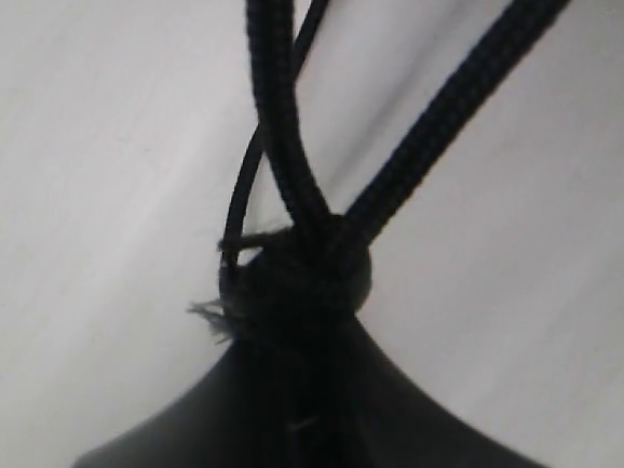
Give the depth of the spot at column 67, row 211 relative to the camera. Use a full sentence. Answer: Relative to the camera, the spot at column 67, row 211 sits at a depth of 0.254 meters.
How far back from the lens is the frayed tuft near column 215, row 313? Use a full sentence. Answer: From the lens, the frayed tuft near column 215, row 313 is about 0.262 meters away.
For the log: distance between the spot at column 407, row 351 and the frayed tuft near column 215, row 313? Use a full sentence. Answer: The frayed tuft near column 215, row 313 lies at a distance from the spot at column 407, row 351 of about 0.096 meters.
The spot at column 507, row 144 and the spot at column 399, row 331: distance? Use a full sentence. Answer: The estimated distance from the spot at column 399, row 331 to the spot at column 507, row 144 is 0.100 meters.
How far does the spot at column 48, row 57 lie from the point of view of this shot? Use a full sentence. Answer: Measured from the camera, the spot at column 48, row 57 is 0.239 meters away.
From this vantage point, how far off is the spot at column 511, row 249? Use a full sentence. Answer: In camera coordinates, the spot at column 511, row 249 has a depth of 0.248 meters.
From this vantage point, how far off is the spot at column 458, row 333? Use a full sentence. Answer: Relative to the camera, the spot at column 458, row 333 sits at a depth of 0.258 meters.
